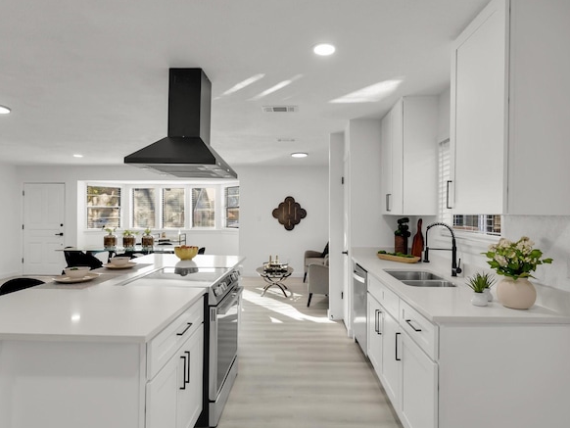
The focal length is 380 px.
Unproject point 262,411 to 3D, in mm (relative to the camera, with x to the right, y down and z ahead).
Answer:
(-152, 1371, 2671)

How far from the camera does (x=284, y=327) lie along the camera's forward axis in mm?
4569

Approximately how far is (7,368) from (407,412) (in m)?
1.98

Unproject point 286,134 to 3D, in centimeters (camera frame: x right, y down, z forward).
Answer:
(2, -104, 503)

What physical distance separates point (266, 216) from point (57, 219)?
458 centimetres

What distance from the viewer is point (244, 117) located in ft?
13.5

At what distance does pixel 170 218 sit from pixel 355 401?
729 centimetres

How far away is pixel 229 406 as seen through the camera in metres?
2.73

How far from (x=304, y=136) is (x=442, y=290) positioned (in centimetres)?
324

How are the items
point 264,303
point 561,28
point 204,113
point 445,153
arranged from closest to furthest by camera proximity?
point 561,28 → point 204,113 → point 445,153 → point 264,303

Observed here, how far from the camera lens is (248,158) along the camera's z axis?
7.11 metres

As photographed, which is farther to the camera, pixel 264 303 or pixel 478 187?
pixel 264 303

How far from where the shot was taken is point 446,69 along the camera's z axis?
2.76m

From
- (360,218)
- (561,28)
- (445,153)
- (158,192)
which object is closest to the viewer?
(561,28)

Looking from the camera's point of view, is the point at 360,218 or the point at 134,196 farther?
the point at 134,196

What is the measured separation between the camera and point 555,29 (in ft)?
5.64

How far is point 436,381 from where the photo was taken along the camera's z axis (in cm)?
174

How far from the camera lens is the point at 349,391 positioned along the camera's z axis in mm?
2956

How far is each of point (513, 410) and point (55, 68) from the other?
3.44m

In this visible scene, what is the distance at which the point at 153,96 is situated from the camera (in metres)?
3.39

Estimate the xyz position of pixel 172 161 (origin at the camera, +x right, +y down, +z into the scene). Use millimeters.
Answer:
(-756, -357, 2609)

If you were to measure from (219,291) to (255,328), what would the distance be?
83.3 inches

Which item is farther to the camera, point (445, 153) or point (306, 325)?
point (306, 325)
